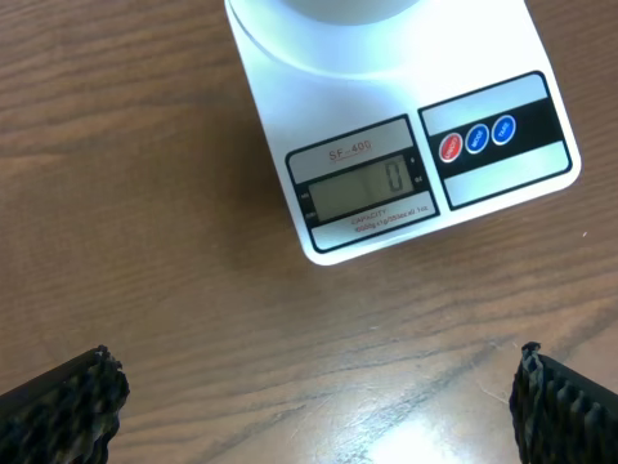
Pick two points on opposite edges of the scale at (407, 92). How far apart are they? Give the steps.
True size: about 15.1 cm
Edges: (267, 136), (542, 47)
Size in pixels = sqrt((542 - 267)^2 + (136 - 47)^2) = 289 px
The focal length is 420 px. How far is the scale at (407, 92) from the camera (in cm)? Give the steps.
Depth = focal length * true size / size in pixels = 420 * 15.1 / 289 = 21.9 cm
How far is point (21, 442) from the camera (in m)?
0.07
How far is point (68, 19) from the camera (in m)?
0.26
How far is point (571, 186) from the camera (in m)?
0.23
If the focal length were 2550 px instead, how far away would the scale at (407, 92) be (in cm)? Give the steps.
Depth = focal length * true size / size in pixels = 2550 * 15.1 / 289 = 133.2 cm
